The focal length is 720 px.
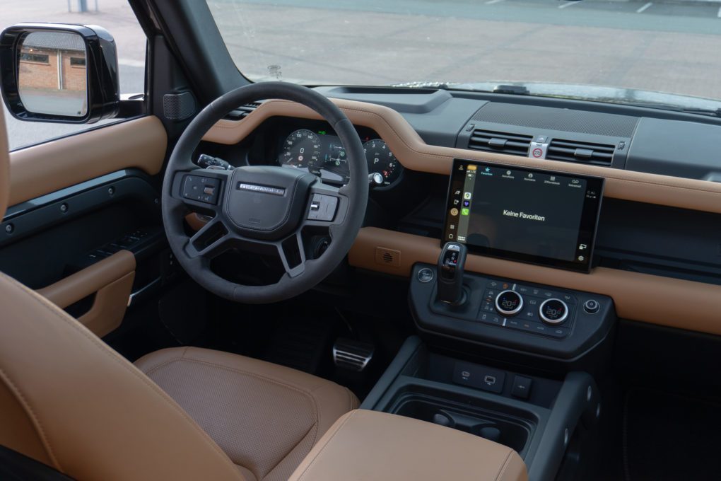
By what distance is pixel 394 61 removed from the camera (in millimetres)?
2939

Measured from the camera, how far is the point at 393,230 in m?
2.43

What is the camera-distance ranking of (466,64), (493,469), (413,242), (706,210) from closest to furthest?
(493,469)
(706,210)
(413,242)
(466,64)

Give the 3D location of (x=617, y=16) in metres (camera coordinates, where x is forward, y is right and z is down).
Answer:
(2.74, 0.97, -0.85)

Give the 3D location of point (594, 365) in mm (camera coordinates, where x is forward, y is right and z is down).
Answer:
(2100, 677, 362)

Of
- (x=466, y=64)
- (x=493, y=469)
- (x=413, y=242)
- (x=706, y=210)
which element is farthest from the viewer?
(x=466, y=64)

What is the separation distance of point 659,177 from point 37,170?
1.72 metres

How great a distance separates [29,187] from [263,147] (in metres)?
0.83

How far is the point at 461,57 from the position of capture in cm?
288

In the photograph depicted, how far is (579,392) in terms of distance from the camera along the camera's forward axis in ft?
6.51

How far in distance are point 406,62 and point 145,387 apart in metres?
2.29

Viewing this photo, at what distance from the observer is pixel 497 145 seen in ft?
7.28

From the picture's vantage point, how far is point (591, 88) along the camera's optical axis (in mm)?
2506

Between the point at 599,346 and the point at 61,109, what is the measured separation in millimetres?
1761

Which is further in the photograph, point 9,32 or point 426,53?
point 426,53

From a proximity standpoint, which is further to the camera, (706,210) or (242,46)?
(242,46)

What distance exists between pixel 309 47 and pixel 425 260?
4.17 feet

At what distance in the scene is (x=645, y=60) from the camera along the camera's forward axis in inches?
101

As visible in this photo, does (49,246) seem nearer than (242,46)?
Yes

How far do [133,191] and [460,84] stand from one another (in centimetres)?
124

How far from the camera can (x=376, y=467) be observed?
4.07 ft

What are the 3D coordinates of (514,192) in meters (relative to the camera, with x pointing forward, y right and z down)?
(2.08, 0.44, -0.14)

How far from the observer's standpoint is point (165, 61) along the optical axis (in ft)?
8.39
